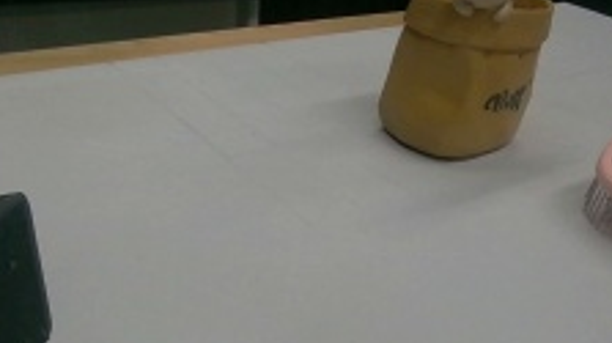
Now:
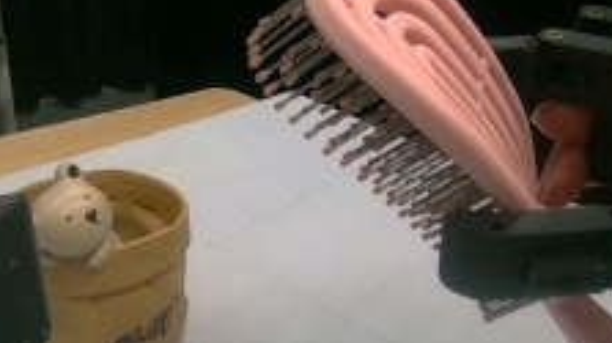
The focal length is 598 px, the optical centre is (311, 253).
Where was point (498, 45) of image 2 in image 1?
moved
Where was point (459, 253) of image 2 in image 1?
moved
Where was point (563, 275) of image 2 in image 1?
moved
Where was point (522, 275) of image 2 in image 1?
moved
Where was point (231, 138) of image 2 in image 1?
hidden
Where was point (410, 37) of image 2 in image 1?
out of view
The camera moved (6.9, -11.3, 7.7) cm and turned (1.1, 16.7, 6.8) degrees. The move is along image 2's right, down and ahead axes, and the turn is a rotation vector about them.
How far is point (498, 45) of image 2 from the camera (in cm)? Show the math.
Same point in image 1: it moved, so can't triangulate
Depth ≈ 19.4 cm
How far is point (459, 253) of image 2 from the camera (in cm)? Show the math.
Same point in image 1: it moved, so can't triangulate
Depth ≈ 13.9 cm
